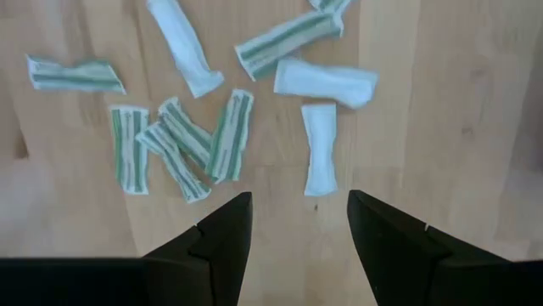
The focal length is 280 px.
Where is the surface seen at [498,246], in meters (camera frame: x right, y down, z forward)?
(0.228, 0.091, 0.274)

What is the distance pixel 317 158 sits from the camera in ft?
0.850

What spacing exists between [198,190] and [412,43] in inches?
9.24

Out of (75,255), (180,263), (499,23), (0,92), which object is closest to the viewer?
(180,263)

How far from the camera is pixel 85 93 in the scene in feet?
0.844

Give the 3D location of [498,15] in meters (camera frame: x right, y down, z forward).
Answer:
(0.179, -0.110, 0.216)

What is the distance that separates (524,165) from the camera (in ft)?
0.815

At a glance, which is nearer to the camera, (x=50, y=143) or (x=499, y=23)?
(x=499, y=23)

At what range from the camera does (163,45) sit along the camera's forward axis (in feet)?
0.785

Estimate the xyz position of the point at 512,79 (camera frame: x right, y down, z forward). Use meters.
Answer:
(0.201, -0.064, 0.228)

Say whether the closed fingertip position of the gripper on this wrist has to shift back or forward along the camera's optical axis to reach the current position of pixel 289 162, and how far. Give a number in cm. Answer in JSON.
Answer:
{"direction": "forward", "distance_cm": 15.5}

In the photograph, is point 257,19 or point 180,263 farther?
point 257,19

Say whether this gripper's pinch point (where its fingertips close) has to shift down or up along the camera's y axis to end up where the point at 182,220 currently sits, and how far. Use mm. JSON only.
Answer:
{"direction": "down", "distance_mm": 51}

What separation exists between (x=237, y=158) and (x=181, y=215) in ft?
0.295

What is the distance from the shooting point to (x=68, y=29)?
0.242m

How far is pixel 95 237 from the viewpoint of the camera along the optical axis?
1.003ft

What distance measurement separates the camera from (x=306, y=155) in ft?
0.853

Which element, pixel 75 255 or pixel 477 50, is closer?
pixel 477 50

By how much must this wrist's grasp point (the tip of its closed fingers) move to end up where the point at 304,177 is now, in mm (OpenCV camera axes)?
(21, 3, 158)

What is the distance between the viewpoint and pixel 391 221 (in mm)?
77

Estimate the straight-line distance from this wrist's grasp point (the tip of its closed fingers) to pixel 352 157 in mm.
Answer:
163

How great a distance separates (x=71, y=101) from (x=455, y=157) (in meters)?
0.365

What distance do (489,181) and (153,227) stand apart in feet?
1.114

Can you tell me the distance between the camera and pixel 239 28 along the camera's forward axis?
0.761ft

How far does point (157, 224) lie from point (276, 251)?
0.131 meters

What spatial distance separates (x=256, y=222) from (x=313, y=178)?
0.075 meters

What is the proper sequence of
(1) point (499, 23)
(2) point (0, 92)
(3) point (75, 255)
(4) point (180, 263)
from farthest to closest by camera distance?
(3) point (75, 255), (2) point (0, 92), (1) point (499, 23), (4) point (180, 263)
